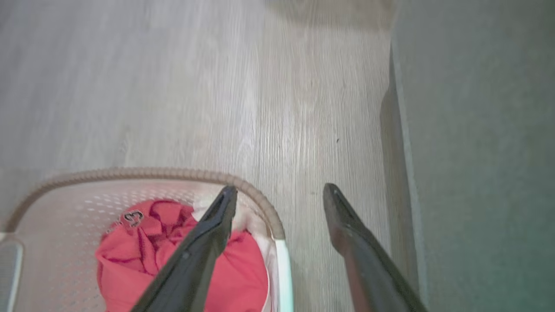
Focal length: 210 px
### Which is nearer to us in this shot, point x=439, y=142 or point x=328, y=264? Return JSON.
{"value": "point x=439, y=142"}

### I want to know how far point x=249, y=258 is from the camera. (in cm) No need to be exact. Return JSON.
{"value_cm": 24}

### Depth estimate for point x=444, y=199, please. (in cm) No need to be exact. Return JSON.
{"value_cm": 14}

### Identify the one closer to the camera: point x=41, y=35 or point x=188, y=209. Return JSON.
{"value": "point x=188, y=209"}

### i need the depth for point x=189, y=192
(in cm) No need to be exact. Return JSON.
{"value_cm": 24}

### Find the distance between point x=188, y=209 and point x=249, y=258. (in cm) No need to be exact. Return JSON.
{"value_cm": 10}

